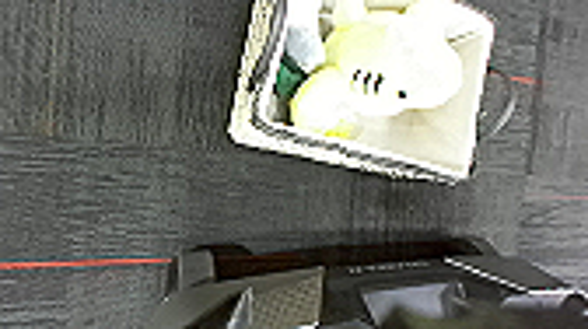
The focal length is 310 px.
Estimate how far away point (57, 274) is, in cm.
47.0
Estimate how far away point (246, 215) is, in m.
0.57
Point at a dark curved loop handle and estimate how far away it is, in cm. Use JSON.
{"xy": [278, 15], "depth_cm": 34.0}
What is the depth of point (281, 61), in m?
0.48
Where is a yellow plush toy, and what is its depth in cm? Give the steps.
Location: (390, 71)
Edges: (320, 68), (460, 68)
Span in the image = 460 − 320 = 140 px
Physical span ≈ 19.2 cm
Distance = focal length × physical span ÷ span in the image = 310 × 19.2 ÷ 140 = 42.5 cm
